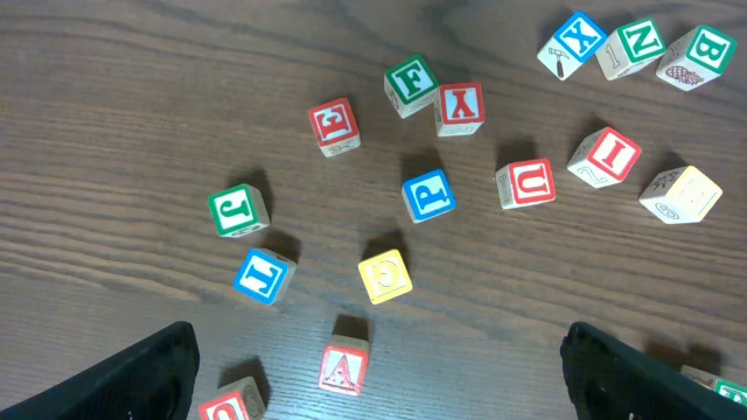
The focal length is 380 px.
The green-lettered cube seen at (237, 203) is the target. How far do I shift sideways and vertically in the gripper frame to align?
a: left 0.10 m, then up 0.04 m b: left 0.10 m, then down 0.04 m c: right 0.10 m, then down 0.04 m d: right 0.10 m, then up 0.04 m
b: left 0.10 m, then down 0.04 m
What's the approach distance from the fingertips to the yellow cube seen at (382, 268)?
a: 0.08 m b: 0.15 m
b: 0.15 m
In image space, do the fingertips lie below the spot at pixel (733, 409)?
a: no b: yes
a: no
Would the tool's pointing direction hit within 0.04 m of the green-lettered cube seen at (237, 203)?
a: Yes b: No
b: No
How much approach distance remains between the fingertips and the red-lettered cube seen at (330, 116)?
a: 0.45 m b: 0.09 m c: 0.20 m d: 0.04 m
c: 0.20 m
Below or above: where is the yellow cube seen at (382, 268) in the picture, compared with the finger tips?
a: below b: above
b: above
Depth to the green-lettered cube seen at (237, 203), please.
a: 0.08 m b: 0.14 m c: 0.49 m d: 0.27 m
d: 0.27 m
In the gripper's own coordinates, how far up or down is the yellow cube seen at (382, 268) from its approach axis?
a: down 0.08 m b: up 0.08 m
a: down 0.08 m
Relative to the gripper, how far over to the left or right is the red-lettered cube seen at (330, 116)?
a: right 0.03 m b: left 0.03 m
b: left 0.03 m
